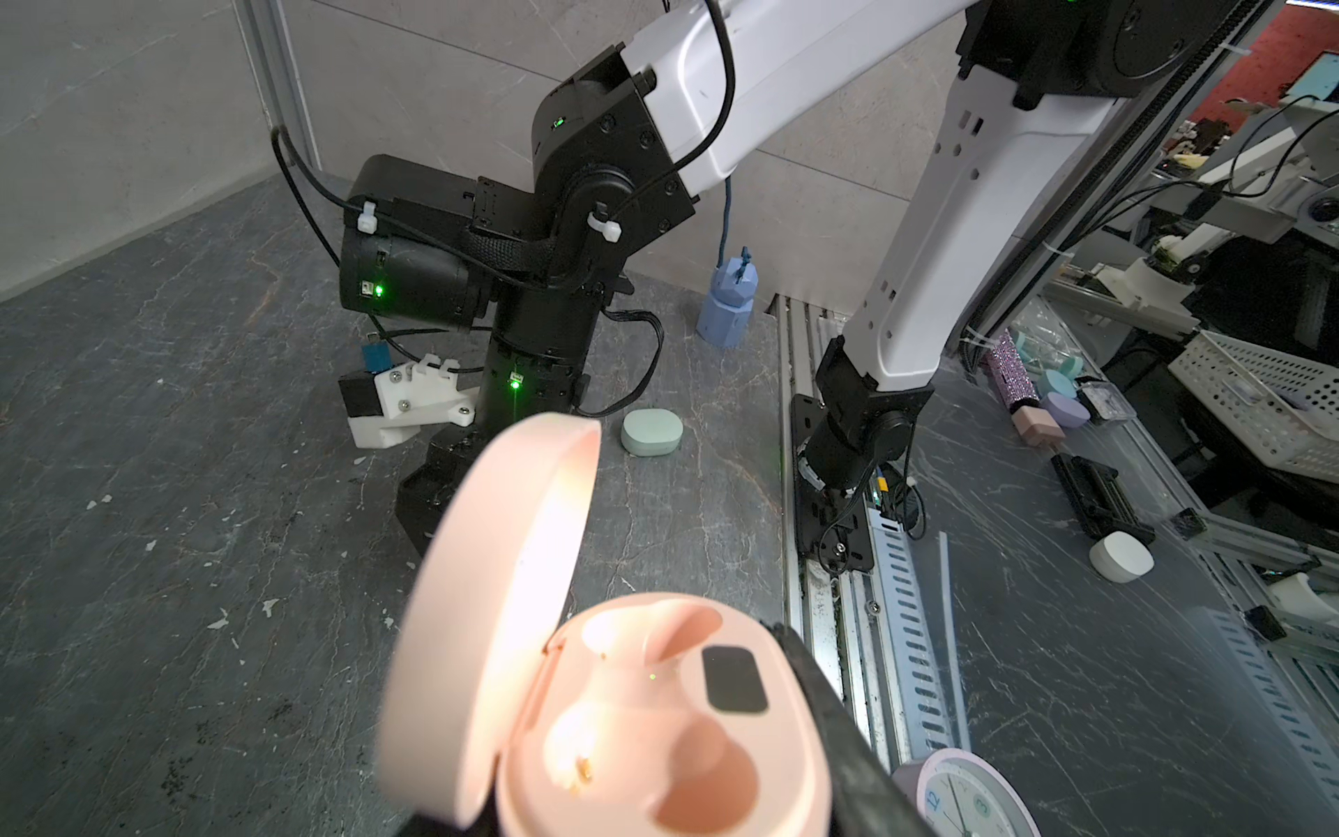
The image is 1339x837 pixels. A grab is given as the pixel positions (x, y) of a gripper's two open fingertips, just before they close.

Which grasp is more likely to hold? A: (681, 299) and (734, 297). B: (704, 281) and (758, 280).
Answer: B

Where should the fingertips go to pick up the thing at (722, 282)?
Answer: [[712, 262], [757, 300]]

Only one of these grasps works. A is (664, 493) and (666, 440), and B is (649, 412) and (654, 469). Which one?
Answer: B

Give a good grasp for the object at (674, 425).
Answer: [[604, 431], [693, 452]]

